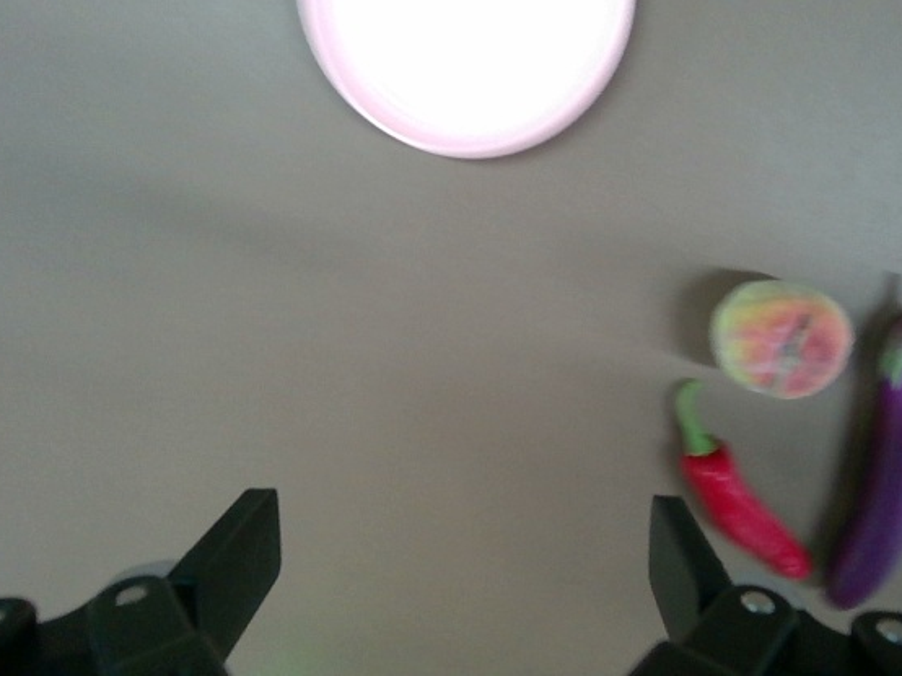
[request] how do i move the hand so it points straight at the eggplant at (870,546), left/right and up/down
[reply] right by 0.267 m; down by 0.140 m
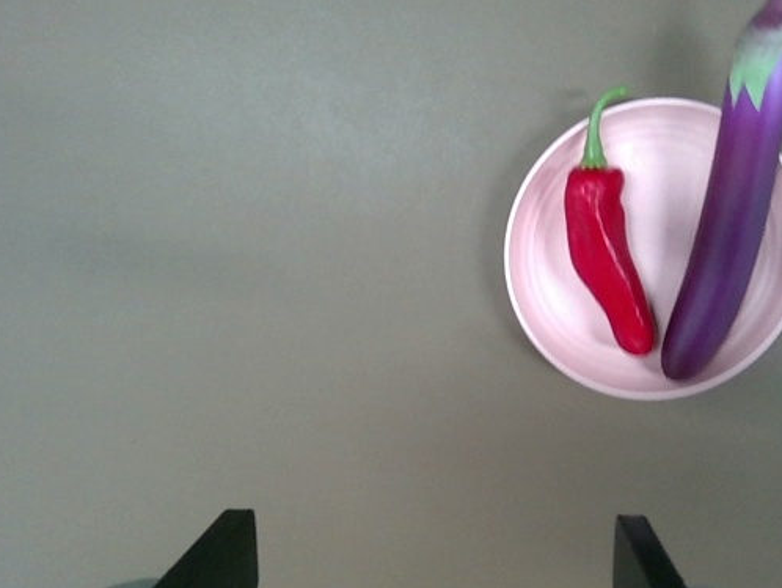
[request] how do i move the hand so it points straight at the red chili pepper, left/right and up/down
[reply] right by 0.084 m; up by 0.113 m
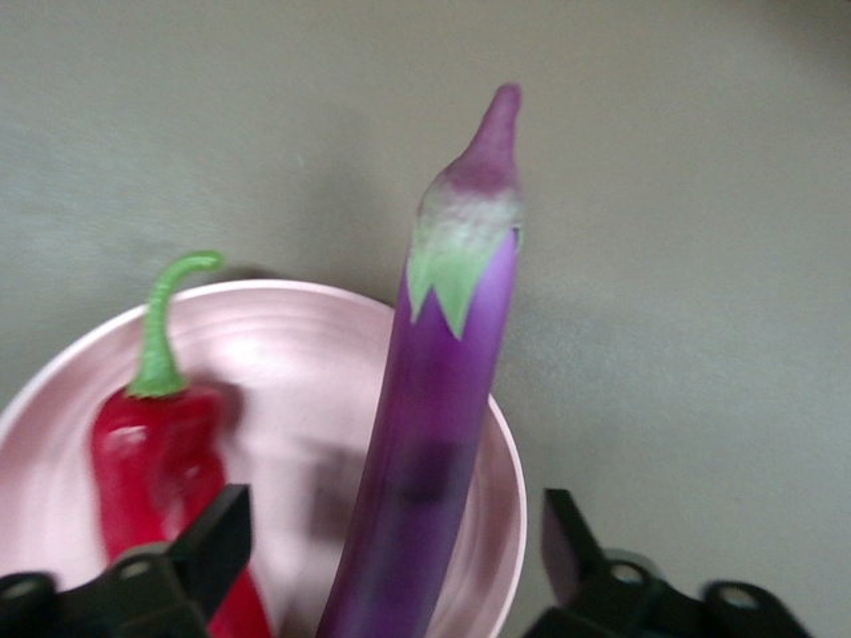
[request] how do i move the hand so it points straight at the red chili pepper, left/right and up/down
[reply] left by 0.076 m; up by 0.020 m
